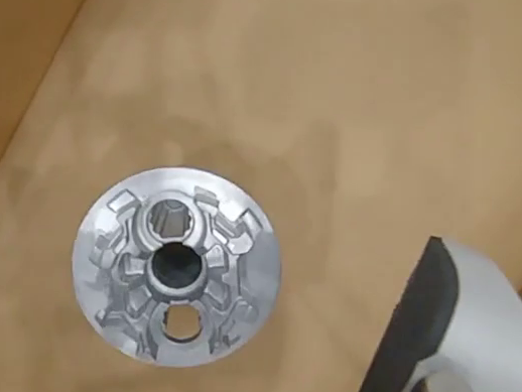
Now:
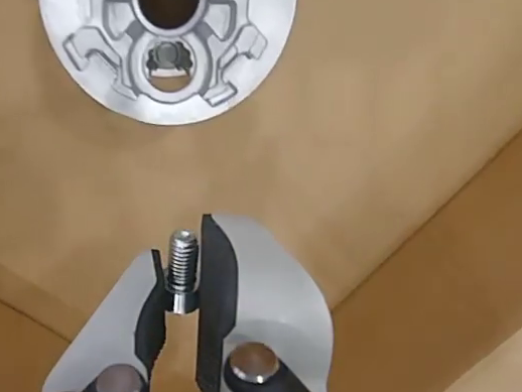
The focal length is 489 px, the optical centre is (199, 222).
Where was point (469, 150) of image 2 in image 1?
hidden
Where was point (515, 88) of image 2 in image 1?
[512, 252]
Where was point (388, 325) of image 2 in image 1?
out of view
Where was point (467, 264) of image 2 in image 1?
out of view
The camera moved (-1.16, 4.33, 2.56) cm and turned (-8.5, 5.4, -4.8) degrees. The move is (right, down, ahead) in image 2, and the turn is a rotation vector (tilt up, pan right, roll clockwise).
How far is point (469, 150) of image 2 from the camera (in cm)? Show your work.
Same point in image 1: hidden, so can't triangulate
Depth ≈ 18.8 cm
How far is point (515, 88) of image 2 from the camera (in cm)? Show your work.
Same point in image 1: (512, 252)
Lens distortion: too large to triangulate
Depth ≈ 17.8 cm
